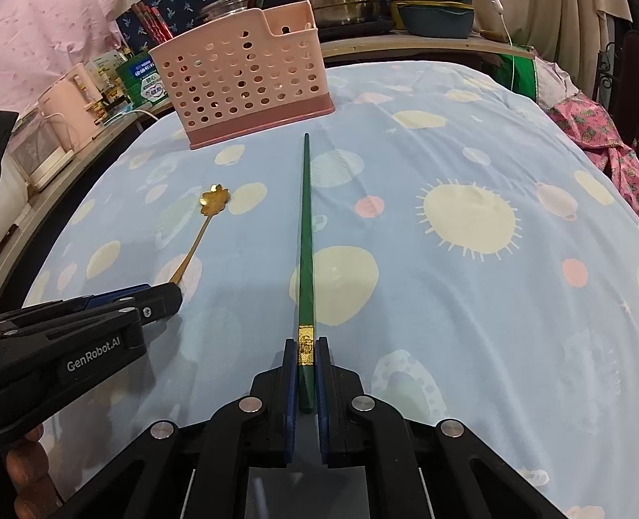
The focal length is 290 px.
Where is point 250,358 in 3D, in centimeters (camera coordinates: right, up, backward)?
(-3.3, -4.7, -12.8)

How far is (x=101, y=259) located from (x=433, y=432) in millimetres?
287

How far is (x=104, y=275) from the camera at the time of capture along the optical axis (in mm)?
199

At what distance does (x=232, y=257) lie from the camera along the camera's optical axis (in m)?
0.174

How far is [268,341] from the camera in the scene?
0.436 feet

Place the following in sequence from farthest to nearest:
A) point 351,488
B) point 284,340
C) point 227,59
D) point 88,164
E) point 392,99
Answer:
point 88,164, point 392,99, point 227,59, point 284,340, point 351,488

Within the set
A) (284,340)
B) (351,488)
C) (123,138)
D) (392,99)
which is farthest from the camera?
(123,138)

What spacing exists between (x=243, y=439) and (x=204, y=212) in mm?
186

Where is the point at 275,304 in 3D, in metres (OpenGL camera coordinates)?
(-0.023, -0.023, -0.146)

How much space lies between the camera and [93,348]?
0.214 ft

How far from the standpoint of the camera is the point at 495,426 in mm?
86

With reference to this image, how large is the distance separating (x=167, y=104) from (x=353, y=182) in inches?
27.62

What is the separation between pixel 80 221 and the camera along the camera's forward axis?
0.950ft

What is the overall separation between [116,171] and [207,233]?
312 millimetres

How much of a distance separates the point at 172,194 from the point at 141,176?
0.362ft

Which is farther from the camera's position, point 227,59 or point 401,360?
point 227,59

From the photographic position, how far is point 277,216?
7.46 inches

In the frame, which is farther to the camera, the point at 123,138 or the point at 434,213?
the point at 123,138

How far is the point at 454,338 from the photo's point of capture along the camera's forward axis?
115 mm

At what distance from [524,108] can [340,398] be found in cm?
38.4

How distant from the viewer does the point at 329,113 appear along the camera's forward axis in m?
0.288

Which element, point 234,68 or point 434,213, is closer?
point 434,213

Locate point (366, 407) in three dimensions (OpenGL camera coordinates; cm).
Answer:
(1.4, -4.1, -7.2)
